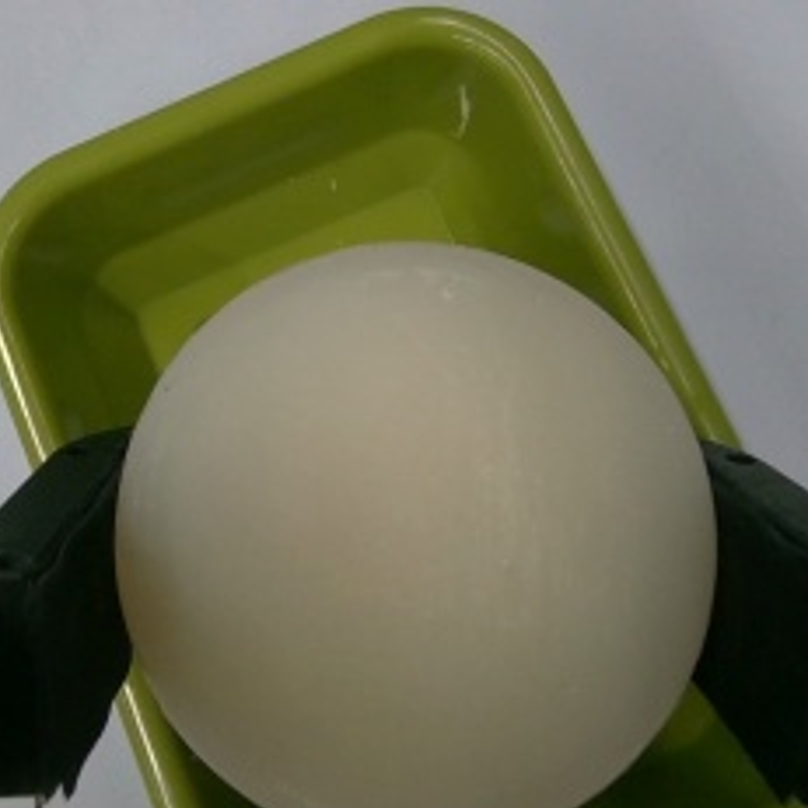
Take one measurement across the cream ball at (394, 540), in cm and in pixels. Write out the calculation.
Physical size ≈ 5.8 cm
Edges: (117, 540), (711, 540)
Size in pixels = 711 − 117 = 594 px
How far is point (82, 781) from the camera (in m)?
0.137
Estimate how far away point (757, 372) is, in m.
0.139
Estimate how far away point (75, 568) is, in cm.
7.0
